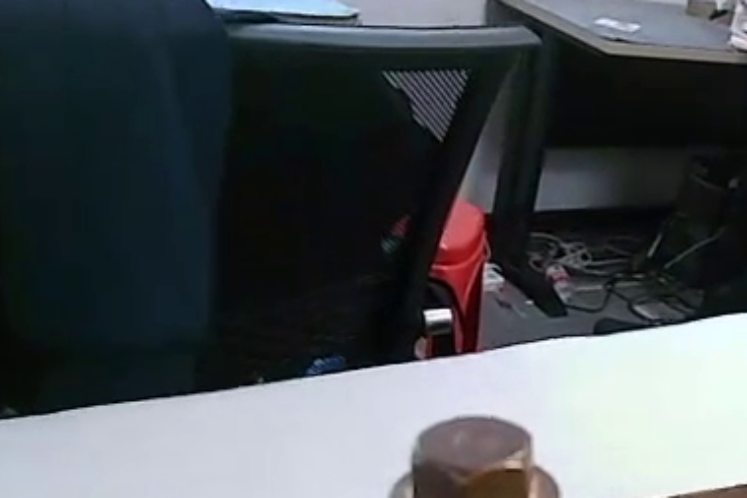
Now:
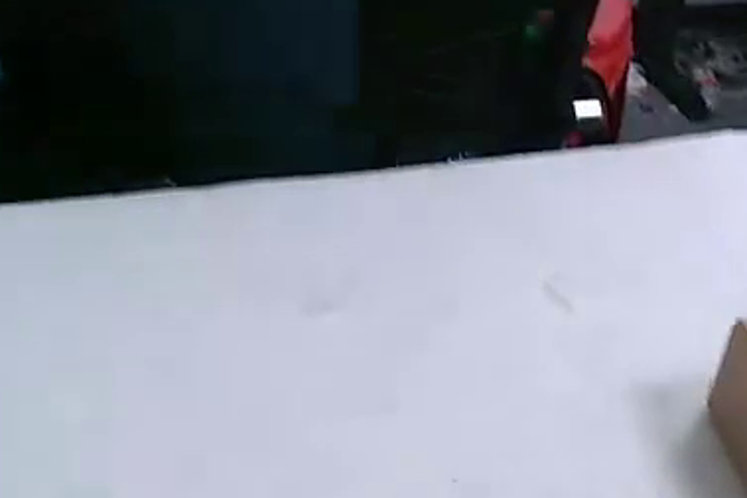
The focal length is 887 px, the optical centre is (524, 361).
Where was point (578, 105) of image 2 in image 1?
[428, 313]
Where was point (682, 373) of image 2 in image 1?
out of view
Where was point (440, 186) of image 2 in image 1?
[287, 399]
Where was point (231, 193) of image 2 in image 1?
[75, 419]
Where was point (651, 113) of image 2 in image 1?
[508, 308]
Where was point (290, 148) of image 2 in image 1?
[139, 372]
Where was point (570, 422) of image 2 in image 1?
out of view
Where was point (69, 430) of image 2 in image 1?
out of view
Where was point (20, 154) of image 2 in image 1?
out of view
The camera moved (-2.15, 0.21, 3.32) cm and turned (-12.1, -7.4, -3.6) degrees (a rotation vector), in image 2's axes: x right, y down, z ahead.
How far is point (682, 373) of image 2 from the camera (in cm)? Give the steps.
In image 1: out of view, so can't triangulate
Estimated depth: about 40.7 cm
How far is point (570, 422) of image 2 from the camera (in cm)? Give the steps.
In image 1: out of view, so can't triangulate
Estimated depth: about 37.7 cm
